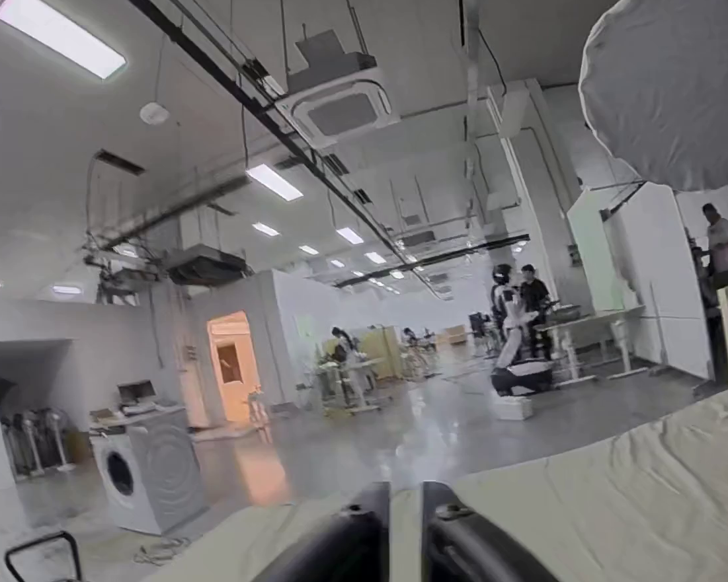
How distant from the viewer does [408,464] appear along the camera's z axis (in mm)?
2756

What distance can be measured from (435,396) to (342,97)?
423.4 centimetres

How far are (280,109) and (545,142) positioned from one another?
4809 mm

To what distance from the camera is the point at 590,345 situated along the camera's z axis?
5.01 metres

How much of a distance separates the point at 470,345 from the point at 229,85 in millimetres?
6244

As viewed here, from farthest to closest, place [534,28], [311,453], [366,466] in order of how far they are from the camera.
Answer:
[534,28] > [311,453] > [366,466]

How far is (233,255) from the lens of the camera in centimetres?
771.0

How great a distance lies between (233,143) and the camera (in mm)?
6273

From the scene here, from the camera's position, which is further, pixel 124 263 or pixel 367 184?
pixel 367 184

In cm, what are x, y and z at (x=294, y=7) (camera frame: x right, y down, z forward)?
(-97.5, -363.3, 393.3)

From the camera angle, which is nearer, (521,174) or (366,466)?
(366,466)

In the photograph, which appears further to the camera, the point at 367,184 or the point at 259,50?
the point at 367,184

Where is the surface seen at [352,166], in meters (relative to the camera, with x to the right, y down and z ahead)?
(-0.303, -2.817, 8.227)

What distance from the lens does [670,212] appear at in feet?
7.44

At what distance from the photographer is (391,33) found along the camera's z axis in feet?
15.37

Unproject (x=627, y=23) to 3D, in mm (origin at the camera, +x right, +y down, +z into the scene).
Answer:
(825, -918, 827)

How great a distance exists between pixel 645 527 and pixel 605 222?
4.31 metres

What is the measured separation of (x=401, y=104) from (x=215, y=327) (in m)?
5.86

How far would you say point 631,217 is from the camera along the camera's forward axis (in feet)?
10.13

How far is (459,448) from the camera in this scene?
109.51 inches

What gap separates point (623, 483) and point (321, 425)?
5034 mm

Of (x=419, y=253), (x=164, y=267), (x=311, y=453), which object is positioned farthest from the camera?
(x=419, y=253)

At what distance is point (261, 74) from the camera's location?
498.0cm
